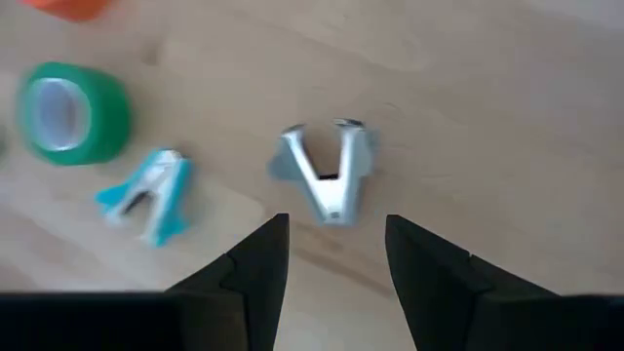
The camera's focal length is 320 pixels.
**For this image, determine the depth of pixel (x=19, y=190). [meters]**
about 0.239 meters

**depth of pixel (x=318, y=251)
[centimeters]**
about 18.0 centimeters

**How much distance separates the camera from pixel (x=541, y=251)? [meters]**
about 0.149 meters

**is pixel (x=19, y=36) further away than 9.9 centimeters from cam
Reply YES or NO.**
YES

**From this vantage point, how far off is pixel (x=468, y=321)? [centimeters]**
about 6.1 centimeters

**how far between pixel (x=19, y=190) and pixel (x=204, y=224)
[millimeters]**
about 161 millimeters

